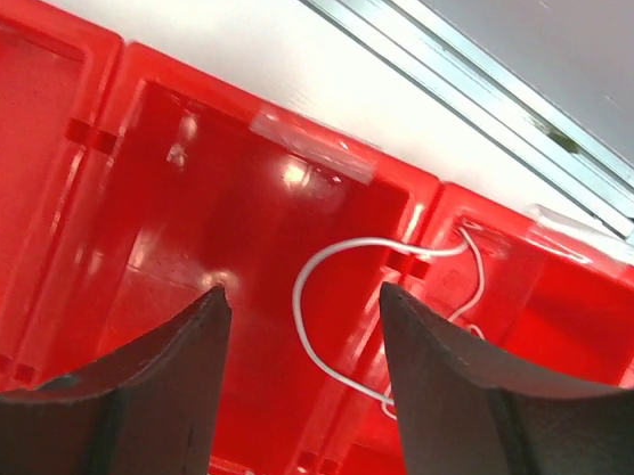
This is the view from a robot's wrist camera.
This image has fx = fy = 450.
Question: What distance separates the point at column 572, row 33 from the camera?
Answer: Estimated at 0.227 meters.

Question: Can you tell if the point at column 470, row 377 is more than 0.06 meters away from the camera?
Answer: yes

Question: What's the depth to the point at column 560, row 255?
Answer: 0.179 meters, roughly.

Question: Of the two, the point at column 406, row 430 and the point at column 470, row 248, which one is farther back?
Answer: That's the point at column 470, row 248.

